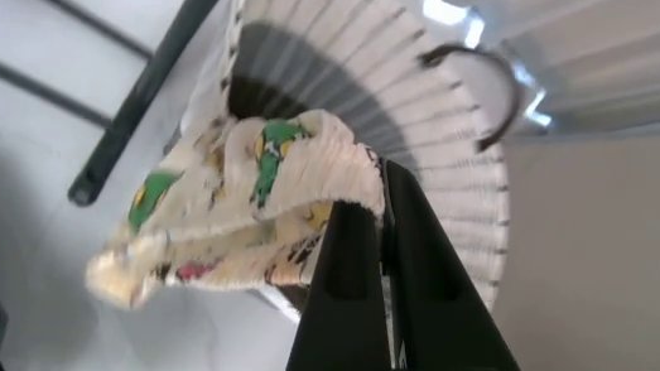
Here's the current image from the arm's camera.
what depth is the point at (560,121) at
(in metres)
about 1.387 metres
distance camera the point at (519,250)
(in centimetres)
about 107.2 centimetres
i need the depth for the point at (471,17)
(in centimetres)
about 121.9 centimetres
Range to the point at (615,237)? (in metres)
about 0.925 metres
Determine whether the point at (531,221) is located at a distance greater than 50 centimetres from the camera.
yes
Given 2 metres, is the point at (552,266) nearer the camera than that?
yes
